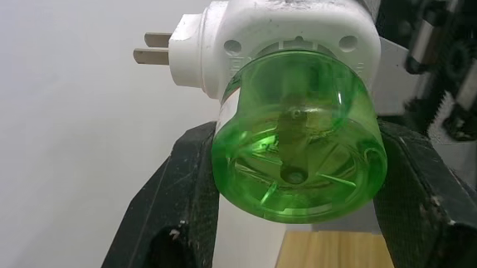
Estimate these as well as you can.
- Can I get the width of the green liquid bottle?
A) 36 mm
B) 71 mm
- A
